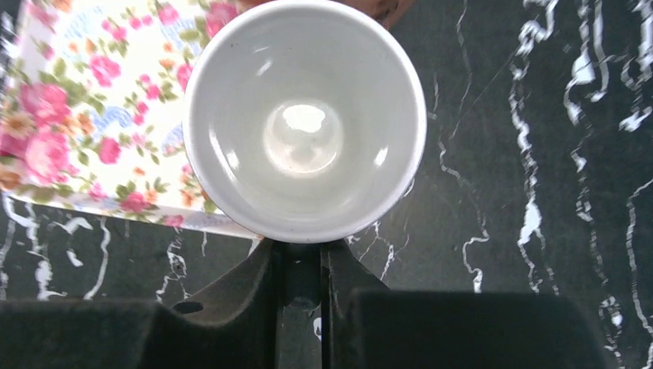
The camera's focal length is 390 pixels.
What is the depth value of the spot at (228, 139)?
12.4 centimetres
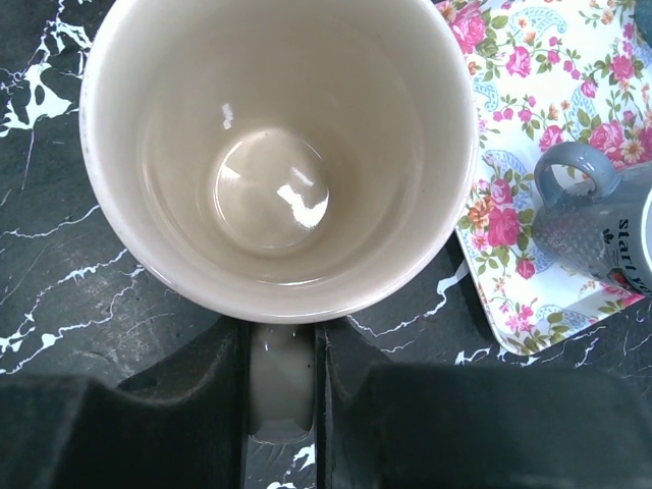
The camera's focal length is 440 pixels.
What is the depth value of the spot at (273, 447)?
25.3 centimetres
